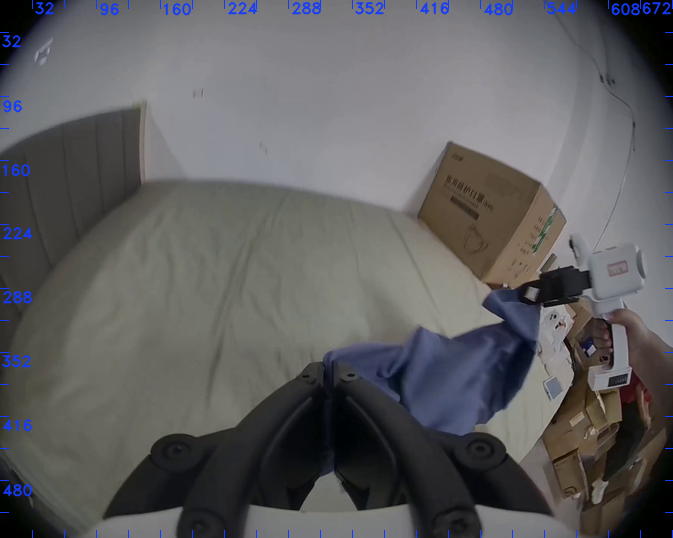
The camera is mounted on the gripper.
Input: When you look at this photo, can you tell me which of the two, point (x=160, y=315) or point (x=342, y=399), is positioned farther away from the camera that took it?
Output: Point (x=160, y=315).
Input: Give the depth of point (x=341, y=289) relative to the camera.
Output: 0.482 meters.
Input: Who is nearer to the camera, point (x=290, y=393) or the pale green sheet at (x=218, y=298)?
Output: Point (x=290, y=393).
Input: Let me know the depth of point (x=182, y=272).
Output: 0.374 meters.
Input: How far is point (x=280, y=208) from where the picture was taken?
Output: 0.739 meters.
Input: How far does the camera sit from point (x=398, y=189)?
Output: 1.106 meters.
